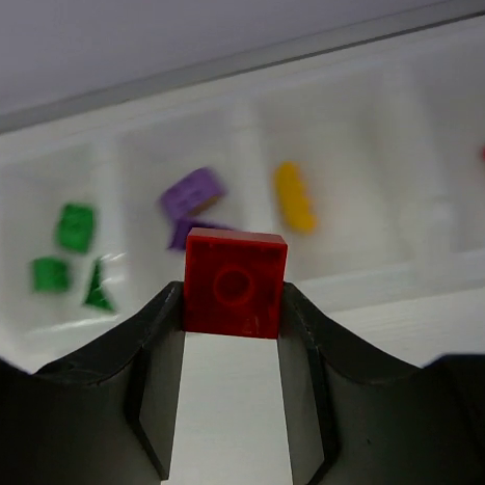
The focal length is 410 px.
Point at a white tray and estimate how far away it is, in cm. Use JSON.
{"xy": [386, 131], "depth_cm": 30.7}
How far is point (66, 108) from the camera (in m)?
0.465
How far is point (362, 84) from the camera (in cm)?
32.7
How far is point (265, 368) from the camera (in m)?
0.355
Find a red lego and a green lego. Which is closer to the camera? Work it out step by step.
Red lego: pixel (235, 269), depth ≈ 13.0 cm
Green lego: pixel (75, 230), depth ≈ 39.8 cm
Depths: 13.0 < 39.8
Answer: red lego
